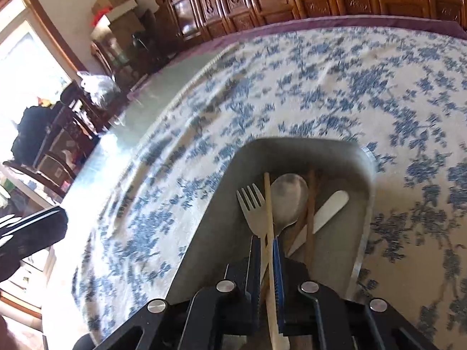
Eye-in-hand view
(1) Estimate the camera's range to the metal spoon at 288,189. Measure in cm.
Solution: ~20.0 cm
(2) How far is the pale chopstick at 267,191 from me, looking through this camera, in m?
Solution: ~0.204 m
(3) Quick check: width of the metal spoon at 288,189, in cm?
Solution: ~3.1 cm
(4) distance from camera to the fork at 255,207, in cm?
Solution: ~20.5 cm
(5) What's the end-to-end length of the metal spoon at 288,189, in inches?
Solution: ~1.9 in
